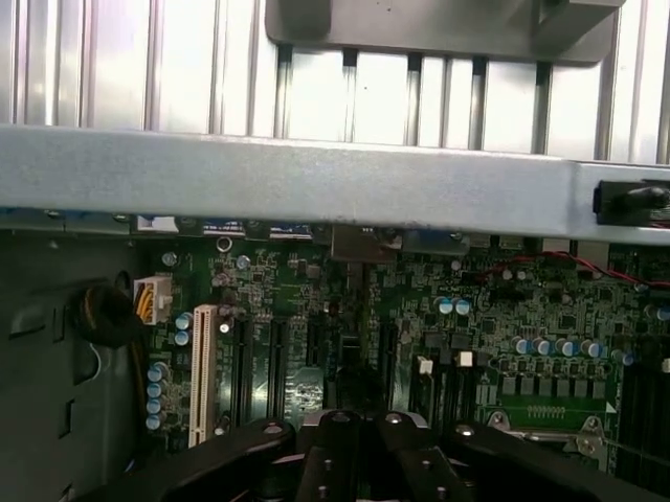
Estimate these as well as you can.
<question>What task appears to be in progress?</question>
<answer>Working on the inside of a computer</answer>
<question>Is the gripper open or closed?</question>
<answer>The gripper appears to be closed or nearly closed.</answer>
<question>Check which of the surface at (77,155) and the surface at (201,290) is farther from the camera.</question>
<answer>The surface at (201,290)</answer>
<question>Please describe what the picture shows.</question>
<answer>The picture shows a black robotic gripper over a green motherboard inside an open computer case, with a metal bar running across the case and a ridged, silvery surface beyond it.</answer>
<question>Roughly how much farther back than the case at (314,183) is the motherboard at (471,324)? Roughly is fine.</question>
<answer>152 mm</answer>
